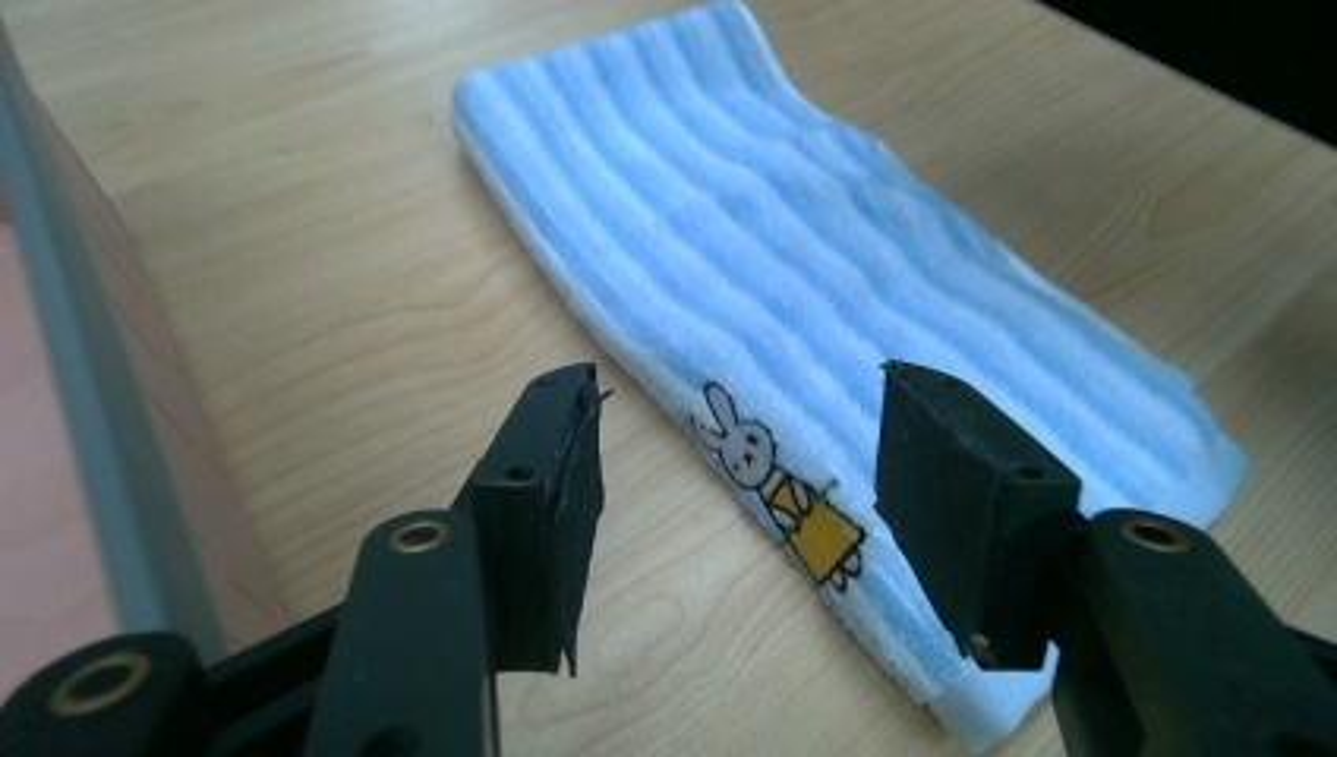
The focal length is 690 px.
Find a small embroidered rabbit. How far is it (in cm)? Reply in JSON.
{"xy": [824, 537], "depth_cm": 16.8}
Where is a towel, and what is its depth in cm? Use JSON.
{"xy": [758, 260], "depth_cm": 21.9}
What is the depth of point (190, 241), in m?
0.235
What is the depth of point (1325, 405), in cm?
21.7
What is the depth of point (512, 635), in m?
0.075
